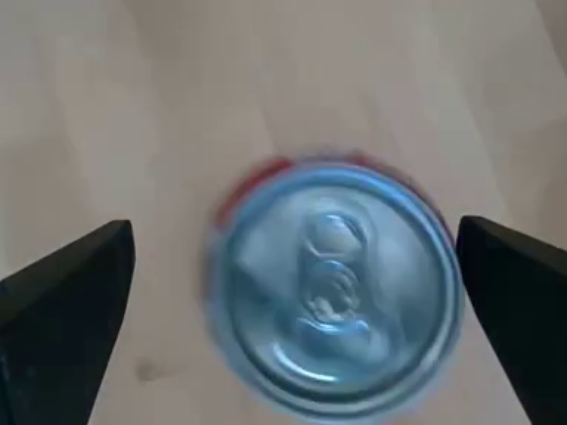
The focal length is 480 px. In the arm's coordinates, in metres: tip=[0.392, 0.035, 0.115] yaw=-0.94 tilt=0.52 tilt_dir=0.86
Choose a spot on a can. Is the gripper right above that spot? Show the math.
Can: pixel (332, 294)
Spot straight below the gripper: (306, 236)
Offset right in the picture ~ 0.011 m
Offset up in the picture ~ -0.024 m
Picture right, in the arm's axes = (cos(yaw), sin(yaw)) = (cos(-0.94), sin(-0.94)) = (0.590, -0.808)
Picture up, in the arm's axes = (-sin(yaw), cos(yaw)) = (0.808, 0.590)
Move = offset right * picture right + offset up * picture up = 0.011 * (0.590, -0.808) + (-0.024) * (0.808, 0.590) = (-0.013, -0.023) m
New position = tip + move = (0.392, 0.035) + (-0.013, -0.023) = (0.379, 0.012) m
Length of the move = sqrt((-0.013)**2 + (-0.023)**2) = 0.026 m
Lined up (within 0.02 m)? 0.026 >= 0.02, so no
